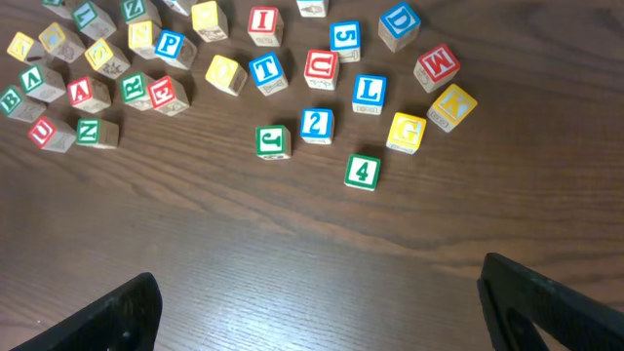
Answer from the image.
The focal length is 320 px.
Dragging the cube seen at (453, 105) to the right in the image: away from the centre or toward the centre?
Away from the centre.
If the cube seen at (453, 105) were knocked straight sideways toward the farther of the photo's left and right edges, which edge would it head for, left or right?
Left.
